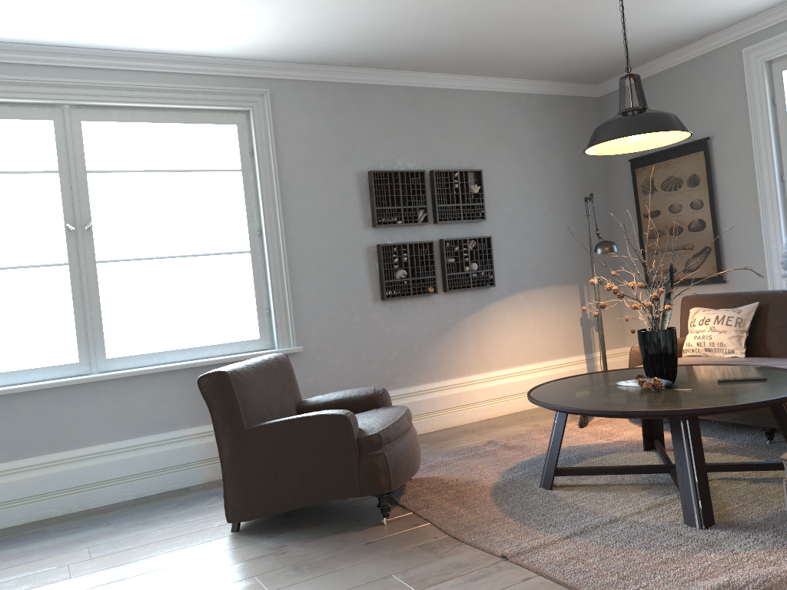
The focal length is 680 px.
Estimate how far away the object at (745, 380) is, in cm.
318.8
